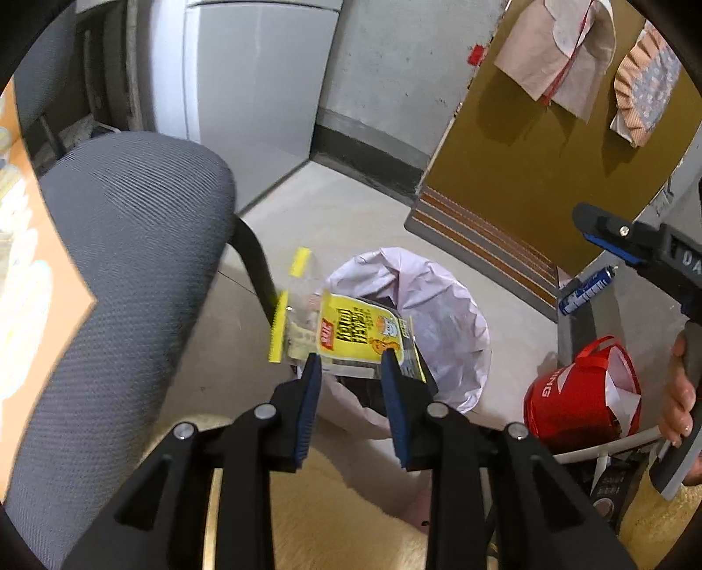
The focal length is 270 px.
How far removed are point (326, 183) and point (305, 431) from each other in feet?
3.122

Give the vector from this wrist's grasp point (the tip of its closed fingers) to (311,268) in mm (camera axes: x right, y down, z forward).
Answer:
(-44, -65, 171)

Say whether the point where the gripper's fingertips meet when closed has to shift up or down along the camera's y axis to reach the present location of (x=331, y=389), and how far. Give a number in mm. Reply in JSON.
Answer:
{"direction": "down", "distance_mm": 68}

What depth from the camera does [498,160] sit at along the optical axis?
0.687m

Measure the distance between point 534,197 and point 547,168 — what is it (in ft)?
0.410

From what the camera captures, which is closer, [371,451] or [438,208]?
[371,451]

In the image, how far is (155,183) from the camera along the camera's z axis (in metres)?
0.132

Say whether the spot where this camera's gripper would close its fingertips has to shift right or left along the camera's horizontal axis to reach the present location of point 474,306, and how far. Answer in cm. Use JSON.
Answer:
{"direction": "right", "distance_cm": 19.8}

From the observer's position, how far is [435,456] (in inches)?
2.51

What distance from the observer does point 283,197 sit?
0.830 m

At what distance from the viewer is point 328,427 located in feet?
1.677

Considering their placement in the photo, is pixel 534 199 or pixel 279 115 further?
pixel 534 199

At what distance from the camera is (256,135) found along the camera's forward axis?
1.924ft

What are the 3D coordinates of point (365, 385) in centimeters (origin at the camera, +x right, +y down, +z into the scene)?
(1.9, 11.1, 32.2)

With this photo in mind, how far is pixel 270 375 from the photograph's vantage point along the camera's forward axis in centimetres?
54.8

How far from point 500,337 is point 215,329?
0.799 meters

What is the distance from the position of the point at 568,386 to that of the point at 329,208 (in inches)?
34.54

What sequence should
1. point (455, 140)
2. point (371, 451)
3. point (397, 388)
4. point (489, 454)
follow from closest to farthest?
point (489, 454) < point (397, 388) < point (371, 451) < point (455, 140)

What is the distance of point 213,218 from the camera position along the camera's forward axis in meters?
0.137

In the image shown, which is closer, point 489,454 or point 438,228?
point 489,454

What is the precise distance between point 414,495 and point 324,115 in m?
1.212

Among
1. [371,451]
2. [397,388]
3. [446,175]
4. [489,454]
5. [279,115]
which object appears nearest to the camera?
[489,454]

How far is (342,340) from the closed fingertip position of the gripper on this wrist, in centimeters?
17.4

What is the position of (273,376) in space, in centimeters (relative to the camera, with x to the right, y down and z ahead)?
(-16.6, 17.3, 54.8)

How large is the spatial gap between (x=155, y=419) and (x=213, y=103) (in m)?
0.561

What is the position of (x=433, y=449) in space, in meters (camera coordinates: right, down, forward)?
(0.024, 0.044, 0.066)

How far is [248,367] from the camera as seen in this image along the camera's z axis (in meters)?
0.544
